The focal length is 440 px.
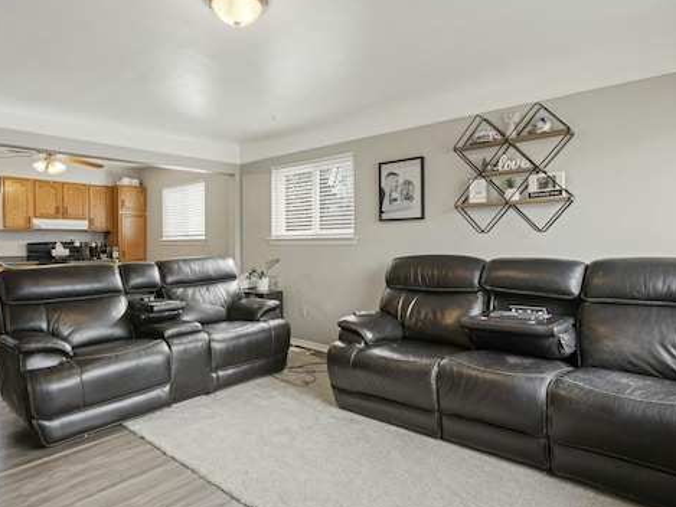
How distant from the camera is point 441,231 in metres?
4.10

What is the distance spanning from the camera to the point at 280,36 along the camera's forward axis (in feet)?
9.22

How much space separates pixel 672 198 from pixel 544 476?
2.01 metres

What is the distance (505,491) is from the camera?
7.33ft

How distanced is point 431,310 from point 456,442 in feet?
3.35

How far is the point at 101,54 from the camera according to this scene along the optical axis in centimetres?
299

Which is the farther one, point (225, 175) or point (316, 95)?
point (225, 175)

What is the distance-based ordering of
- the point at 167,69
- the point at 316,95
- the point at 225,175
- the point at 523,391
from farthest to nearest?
the point at 225,175 > the point at 316,95 > the point at 167,69 > the point at 523,391

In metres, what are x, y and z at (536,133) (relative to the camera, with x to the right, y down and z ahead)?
(1.52, -0.93, 3.48)

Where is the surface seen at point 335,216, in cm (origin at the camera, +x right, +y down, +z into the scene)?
(-4, -42, 499)

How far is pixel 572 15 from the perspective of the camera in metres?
2.68

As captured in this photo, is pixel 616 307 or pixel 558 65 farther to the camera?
pixel 558 65

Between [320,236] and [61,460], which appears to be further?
[320,236]

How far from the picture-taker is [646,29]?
289 centimetres

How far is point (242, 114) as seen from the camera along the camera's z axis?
453 centimetres

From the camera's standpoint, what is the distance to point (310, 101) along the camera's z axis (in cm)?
413

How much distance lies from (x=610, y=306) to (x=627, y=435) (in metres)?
0.98

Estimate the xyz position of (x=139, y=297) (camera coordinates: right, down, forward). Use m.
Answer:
(-1.72, 0.38, 3.73)

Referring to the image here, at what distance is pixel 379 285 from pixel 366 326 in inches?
51.6

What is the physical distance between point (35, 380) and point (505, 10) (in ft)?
11.4

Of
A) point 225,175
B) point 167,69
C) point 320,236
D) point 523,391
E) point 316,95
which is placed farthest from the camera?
point 225,175

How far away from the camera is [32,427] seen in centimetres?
253

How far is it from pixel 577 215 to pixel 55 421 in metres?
3.79
